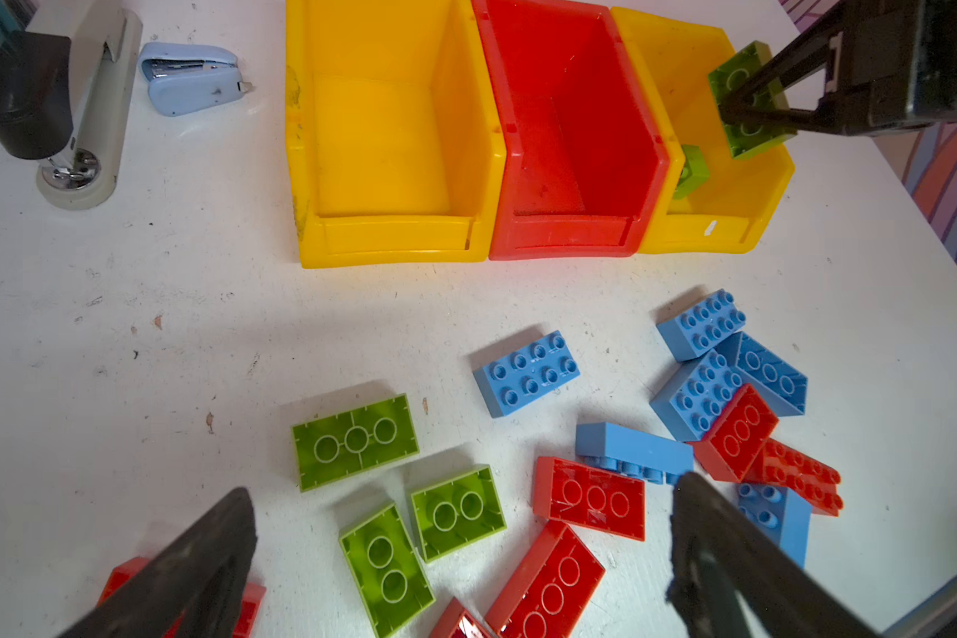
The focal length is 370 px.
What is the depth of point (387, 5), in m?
0.261
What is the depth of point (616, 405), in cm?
27.3
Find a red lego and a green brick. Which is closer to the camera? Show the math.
Red lego: pixel (582, 495), depth ≈ 22.5 cm
Green brick: pixel (345, 444), depth ≈ 20.1 cm
Comparison: 20.1 < 22.5
Closer to the camera: green brick
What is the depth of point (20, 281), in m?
0.209
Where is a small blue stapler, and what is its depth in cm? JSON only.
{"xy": [193, 75], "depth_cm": 24.8}
